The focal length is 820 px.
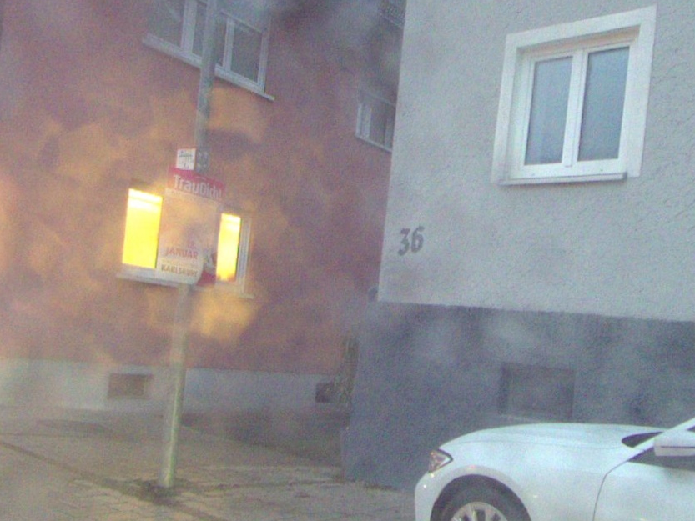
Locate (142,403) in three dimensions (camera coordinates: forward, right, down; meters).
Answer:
(12.12, -2.97, 2.02)

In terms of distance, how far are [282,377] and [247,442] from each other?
3.25 m

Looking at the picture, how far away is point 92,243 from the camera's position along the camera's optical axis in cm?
1149

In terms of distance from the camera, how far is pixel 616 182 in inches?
250

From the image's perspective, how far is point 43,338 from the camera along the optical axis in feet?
35.9

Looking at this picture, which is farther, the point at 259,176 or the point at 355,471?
the point at 259,176

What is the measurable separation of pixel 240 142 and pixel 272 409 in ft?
14.1

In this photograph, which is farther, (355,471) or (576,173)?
(355,471)

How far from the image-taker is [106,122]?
38.2ft

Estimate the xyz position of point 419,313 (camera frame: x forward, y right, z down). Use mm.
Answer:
(7559, 672, 472)

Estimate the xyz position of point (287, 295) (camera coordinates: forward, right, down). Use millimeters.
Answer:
(14396, -1024, 594)

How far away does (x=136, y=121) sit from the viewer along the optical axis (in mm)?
12026

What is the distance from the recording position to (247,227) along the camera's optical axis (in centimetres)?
1379

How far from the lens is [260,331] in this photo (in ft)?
45.7

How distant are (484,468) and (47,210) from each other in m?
8.27

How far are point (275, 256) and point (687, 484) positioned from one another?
11.0 metres

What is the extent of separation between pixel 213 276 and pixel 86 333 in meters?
5.26

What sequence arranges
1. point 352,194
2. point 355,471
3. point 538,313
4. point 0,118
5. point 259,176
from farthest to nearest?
point 352,194 → point 259,176 → point 0,118 → point 355,471 → point 538,313

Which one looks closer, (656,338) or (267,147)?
(656,338)

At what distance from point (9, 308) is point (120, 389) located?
204cm

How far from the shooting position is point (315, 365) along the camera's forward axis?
14980mm

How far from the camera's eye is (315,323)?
49.1 feet

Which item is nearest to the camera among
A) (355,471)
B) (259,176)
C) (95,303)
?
(355,471)
